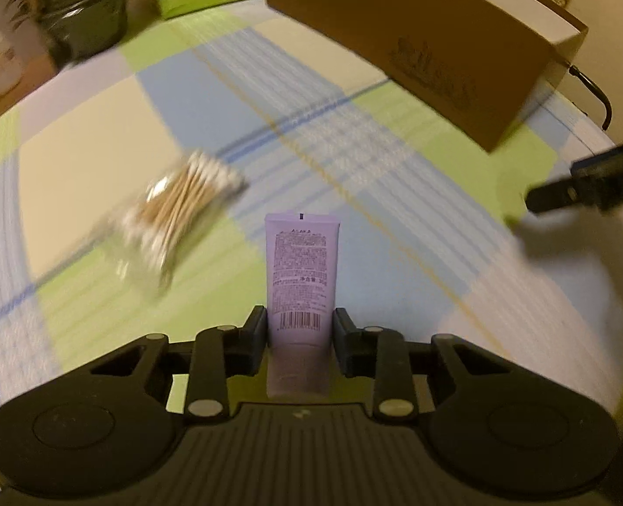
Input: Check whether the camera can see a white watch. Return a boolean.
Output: False
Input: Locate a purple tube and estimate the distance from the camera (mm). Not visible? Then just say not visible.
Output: column 301, row 273, 125 millimetres
